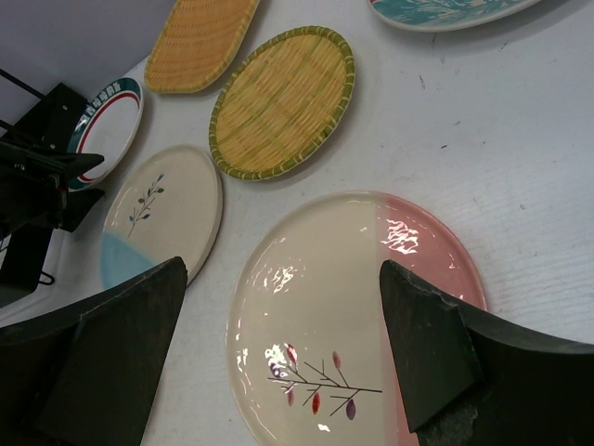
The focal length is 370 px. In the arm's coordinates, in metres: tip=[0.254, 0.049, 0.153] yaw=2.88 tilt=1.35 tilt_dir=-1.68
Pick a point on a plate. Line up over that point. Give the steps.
Plate: pixel (312, 372)
Where the gripper would land: (393, 318)
Error right in the picture ≈ -0.063 m
Error up in the picture ≈ -0.034 m
Picture right, in the arm's axes = (cos(yaw), sin(yaw)) = (cos(2.88), sin(2.88)) = (-0.966, 0.259)
Picture up, in the arm's axes = (-sin(yaw), cos(yaw)) = (-0.259, -0.966)
Move = error right × picture right + error up × picture up = -0.063 × (-0.966, 0.259) + (-0.034) × (-0.259, -0.966) = (0.070, 0.017) m
Target = tip + move = (0.254, 0.049) + (0.070, 0.017) = (0.324, 0.066) m
Length of the move = √(0.070² + 0.017²) = 0.072 m
Already lined up (within 0.02 m)? 0.072 ≥ 0.02, so no
